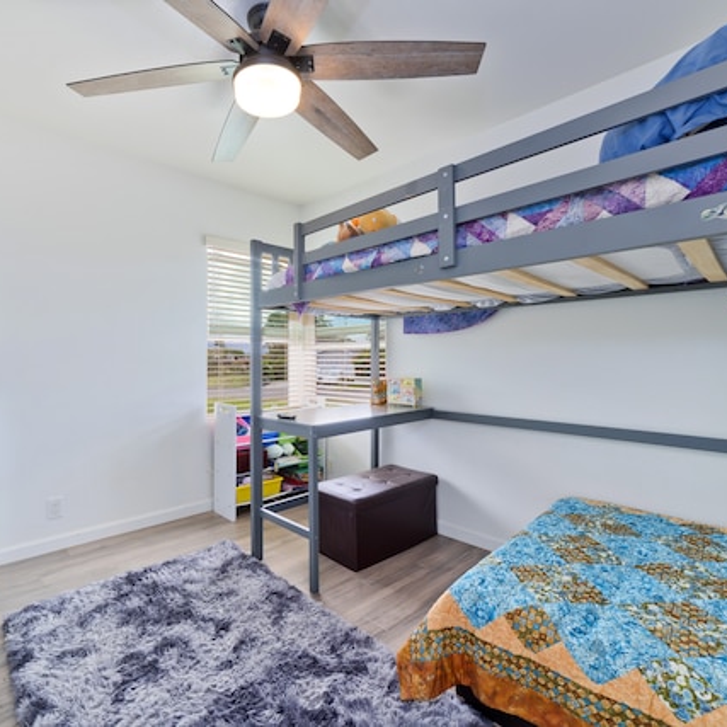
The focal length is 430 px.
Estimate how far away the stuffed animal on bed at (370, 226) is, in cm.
195.0
